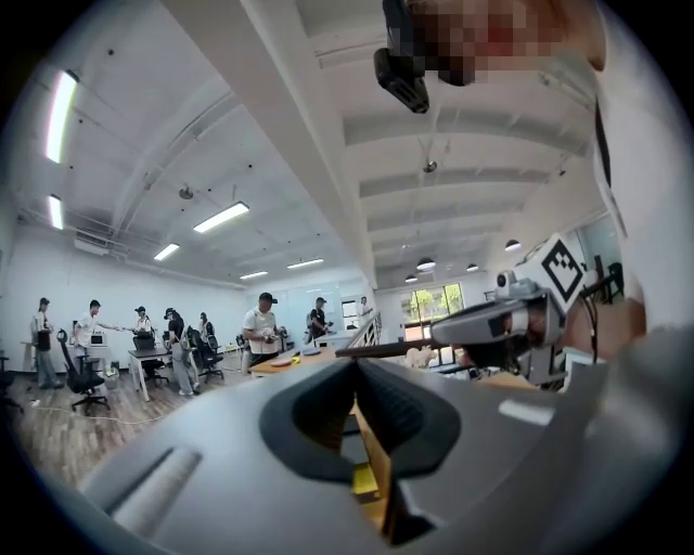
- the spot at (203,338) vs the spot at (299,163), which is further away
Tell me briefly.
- Farther: the spot at (203,338)
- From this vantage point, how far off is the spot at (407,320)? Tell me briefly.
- 563 centimetres, roughly.
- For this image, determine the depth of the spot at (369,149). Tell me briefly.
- 245 centimetres or so.
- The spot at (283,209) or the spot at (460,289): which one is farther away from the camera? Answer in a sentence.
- I think the spot at (460,289).
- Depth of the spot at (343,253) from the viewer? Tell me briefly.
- 576 centimetres.
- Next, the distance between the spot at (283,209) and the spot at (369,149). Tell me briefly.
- Best guess: 228 centimetres.
